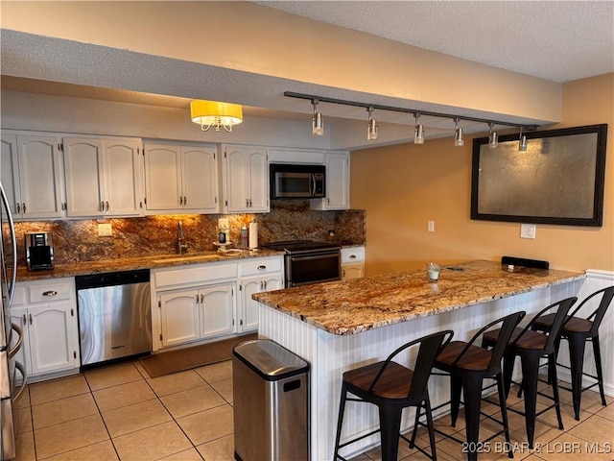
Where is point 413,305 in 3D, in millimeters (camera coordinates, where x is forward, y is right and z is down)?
(2271, 593, 421)

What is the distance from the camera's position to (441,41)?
90.7 inches

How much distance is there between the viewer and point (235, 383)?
7.47 feet

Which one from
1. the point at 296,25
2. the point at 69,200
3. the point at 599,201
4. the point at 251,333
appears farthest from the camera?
the point at 251,333

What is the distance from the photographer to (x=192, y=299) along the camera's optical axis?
4.02 m

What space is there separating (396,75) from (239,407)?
2.06 meters

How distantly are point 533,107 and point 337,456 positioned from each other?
9.15ft

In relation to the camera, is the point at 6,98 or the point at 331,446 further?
the point at 6,98

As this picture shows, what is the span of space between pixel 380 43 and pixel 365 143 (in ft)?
7.57

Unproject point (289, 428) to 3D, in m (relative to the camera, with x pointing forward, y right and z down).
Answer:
(2.05, -0.09, 1.00)

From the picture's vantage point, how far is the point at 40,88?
10.8ft

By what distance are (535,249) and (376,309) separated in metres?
1.99

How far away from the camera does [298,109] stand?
2.55m

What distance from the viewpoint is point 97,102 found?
368 centimetres

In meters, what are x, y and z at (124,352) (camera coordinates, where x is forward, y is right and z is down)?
(3.70, -1.66, 1.11)

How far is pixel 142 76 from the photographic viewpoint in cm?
186

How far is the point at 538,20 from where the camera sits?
80.0 inches

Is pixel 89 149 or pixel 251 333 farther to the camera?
pixel 251 333

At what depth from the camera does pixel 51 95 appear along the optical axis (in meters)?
3.49

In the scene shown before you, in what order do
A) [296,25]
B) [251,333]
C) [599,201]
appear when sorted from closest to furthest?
[296,25], [599,201], [251,333]

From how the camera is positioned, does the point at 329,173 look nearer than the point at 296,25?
No

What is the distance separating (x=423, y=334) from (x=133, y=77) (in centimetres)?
220

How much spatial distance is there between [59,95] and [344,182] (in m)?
3.24
